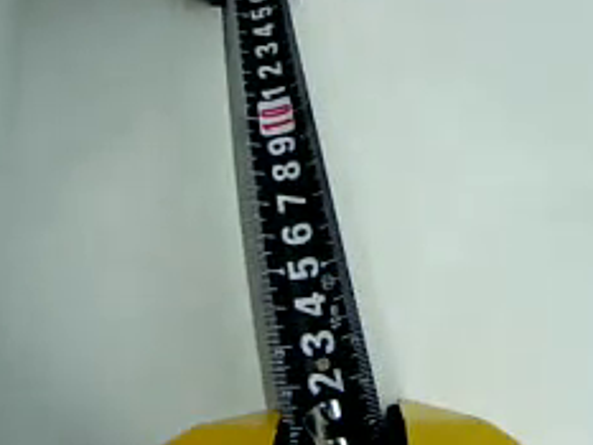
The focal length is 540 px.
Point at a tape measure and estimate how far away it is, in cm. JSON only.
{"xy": [321, 387], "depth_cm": 11.7}
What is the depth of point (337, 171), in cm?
16.6
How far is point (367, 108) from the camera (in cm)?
17.8
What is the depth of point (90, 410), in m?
0.13
